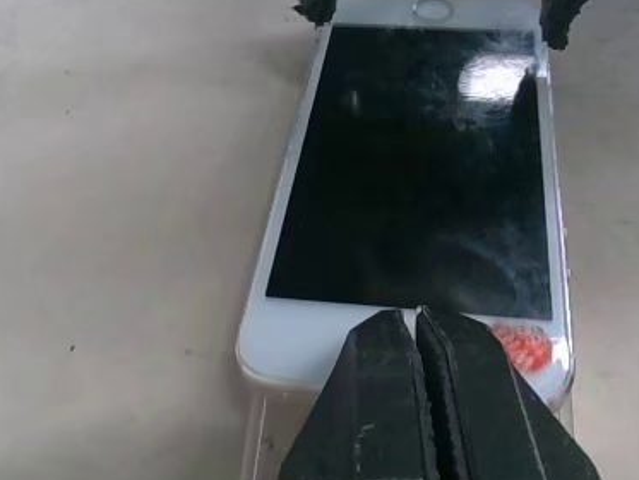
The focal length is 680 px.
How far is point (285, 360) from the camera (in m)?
0.110
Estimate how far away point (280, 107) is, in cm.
15.0
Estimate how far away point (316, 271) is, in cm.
11.7
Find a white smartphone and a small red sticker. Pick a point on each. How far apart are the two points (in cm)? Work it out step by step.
White smartphone: at (415, 199), depth: about 12.6 cm
Small red sticker: at (526, 345), depth: about 11.1 cm
Offset in the image plane: about 3.1 cm
Depth offset = 12.6 - 11.1 = 1.5 cm
Straight-line distance = sqrt(offset in the image plane^2 + depth offset^2) = sqrt(3.1^2 + 1.5^2) = 3.4 cm
